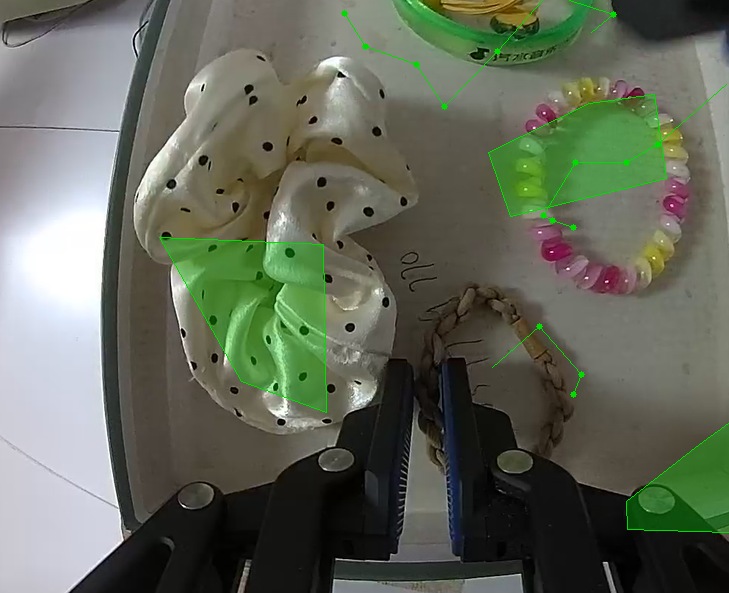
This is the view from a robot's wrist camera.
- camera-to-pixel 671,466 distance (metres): 0.12
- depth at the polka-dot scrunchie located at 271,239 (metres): 0.11
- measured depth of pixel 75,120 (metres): 0.78
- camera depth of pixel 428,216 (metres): 0.13
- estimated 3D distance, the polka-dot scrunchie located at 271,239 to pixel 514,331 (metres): 0.07
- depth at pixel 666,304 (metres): 0.13
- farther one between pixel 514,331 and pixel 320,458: pixel 514,331
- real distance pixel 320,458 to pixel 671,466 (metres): 0.13
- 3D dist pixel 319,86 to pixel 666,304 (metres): 0.13
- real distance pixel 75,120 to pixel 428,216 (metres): 0.99
